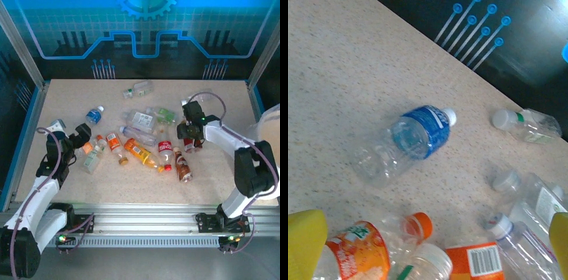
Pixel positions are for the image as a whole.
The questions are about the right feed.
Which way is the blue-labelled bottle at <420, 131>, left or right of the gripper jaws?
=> Left.
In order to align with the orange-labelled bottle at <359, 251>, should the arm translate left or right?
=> Left.
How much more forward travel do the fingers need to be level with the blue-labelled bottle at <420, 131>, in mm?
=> 169 mm.
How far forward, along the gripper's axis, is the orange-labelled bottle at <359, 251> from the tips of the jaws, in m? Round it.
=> 0.05 m.
